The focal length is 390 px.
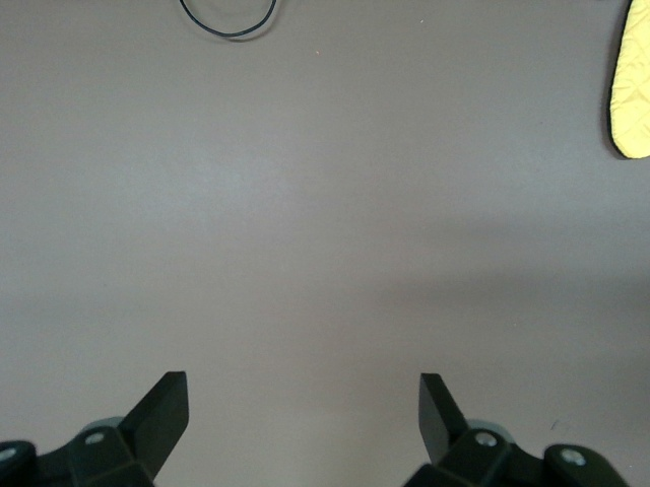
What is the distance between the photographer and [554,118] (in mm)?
570

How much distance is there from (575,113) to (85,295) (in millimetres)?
803

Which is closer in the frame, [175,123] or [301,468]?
[175,123]

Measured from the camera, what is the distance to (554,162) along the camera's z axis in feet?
1.90

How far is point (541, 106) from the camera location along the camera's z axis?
569 mm

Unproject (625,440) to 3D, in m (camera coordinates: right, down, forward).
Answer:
(0.471, 0.307, 0.621)

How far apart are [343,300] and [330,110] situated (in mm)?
289

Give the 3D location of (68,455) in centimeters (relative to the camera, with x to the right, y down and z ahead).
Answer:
(-6.8, 5.4, 10.2)

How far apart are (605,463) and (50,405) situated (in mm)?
805

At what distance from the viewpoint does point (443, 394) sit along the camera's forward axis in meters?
0.13

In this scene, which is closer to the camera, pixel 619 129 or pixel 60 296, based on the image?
pixel 619 129

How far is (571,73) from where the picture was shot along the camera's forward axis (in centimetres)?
56.2

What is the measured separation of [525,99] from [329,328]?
44.9cm

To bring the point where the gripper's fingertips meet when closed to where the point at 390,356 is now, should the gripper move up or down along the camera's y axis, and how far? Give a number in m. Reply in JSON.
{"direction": "down", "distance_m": 0.110}

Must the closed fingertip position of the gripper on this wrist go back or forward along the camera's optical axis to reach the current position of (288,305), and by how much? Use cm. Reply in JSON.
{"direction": "forward", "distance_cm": 45.5}

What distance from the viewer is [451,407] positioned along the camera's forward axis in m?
0.12

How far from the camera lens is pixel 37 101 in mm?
600

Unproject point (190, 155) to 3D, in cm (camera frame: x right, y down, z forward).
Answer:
(-21.0, -14.1, 59.9)

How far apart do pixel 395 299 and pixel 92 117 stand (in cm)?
54.4

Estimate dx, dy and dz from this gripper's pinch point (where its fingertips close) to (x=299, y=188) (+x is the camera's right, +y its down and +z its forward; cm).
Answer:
(-3.4, -15.3, 43.3)

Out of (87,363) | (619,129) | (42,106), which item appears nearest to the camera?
(619,129)

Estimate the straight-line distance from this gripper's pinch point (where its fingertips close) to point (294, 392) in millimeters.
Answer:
503

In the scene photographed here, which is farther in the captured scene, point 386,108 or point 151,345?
point 151,345

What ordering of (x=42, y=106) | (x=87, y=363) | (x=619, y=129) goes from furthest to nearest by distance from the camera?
(x=87, y=363) → (x=42, y=106) → (x=619, y=129)

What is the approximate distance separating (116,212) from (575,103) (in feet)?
2.33

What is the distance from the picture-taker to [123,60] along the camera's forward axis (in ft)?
1.93

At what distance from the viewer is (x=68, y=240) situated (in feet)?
2.04
